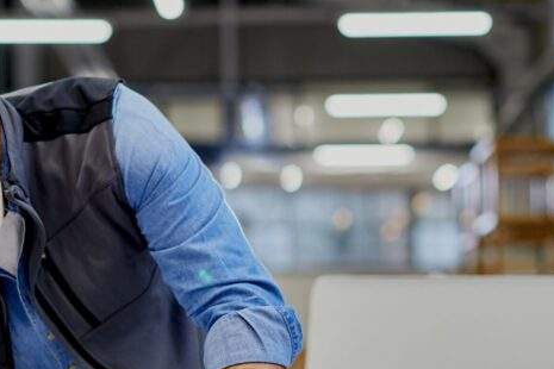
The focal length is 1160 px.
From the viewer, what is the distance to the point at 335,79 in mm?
18174

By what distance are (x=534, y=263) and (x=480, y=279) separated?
9475 mm

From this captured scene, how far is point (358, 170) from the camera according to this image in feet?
64.3

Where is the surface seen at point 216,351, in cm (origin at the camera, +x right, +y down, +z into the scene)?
(-8, 22, 153)

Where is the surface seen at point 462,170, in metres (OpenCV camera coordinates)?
(1.90, -0.14, 11.98)

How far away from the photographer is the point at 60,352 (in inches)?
68.2

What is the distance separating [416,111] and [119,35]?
650cm

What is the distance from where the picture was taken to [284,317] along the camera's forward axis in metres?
1.60

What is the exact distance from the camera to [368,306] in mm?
1022

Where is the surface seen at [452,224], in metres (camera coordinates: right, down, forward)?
(2.97, 0.68, 19.89)

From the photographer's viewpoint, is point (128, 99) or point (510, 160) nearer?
point (128, 99)

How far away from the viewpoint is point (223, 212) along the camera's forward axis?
5.59 feet

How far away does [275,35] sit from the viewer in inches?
718

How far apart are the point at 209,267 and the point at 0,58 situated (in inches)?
579

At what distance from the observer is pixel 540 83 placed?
50.5ft

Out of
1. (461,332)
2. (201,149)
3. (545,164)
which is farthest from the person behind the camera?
(201,149)

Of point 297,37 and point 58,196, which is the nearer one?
point 58,196

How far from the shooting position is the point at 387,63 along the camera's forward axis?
59.7 feet

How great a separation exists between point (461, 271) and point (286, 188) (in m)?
8.59

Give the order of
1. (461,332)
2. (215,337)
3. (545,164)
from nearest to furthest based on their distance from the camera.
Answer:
1. (461,332)
2. (215,337)
3. (545,164)

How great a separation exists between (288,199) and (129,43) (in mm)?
3921

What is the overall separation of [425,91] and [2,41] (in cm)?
1025

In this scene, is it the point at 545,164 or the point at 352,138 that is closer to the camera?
the point at 545,164
